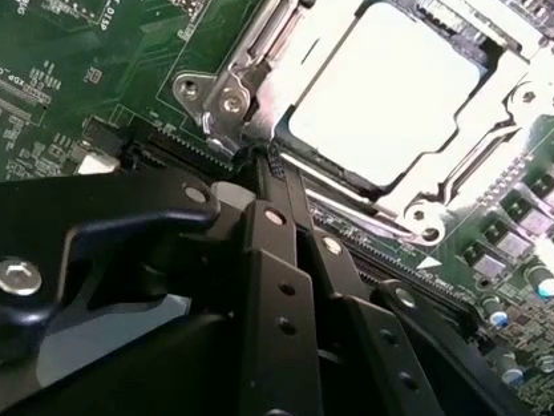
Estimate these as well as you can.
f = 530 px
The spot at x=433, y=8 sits 5.7 in from the camera.
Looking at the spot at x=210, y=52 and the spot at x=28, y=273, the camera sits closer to the spot at x=28, y=273.
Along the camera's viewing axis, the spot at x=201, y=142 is 6.5 in out.
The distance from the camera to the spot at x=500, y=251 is 7.4 in.
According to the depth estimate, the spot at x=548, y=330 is 8.4 in from the camera.
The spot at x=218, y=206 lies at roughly 4.6 in from the camera.
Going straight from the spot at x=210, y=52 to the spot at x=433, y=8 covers 2.4 in.
